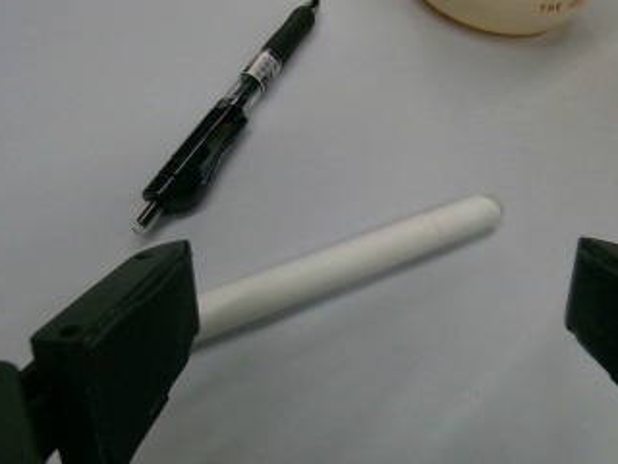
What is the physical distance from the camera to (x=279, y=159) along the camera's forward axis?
0.536 feet

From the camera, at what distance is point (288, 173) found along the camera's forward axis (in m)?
0.160

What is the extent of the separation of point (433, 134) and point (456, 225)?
5.3 cm

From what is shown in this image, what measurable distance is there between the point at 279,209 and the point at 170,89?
0.076 meters

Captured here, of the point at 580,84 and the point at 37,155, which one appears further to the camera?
the point at 580,84

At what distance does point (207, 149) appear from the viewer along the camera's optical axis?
0.152 m

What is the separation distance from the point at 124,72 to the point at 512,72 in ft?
0.594

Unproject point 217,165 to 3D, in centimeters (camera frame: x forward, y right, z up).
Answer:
(15.9, -3.4, 2.5)

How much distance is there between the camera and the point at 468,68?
0.658 ft

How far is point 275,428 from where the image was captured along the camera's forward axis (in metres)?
0.114

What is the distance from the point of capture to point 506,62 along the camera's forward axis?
20.5 cm

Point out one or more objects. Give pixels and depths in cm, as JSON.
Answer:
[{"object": "long white stick", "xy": [348, 261], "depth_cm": 13.2}, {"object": "black pen", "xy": [226, 116], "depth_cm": 16.0}]

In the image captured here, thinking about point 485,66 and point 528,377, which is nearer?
point 528,377

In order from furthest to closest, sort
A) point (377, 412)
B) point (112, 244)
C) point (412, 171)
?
point (412, 171)
point (112, 244)
point (377, 412)

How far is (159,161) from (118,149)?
0.016 m

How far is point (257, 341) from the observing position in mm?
126

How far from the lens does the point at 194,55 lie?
193 millimetres

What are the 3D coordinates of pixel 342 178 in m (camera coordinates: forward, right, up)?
(0.160, 0.013, 0.020)
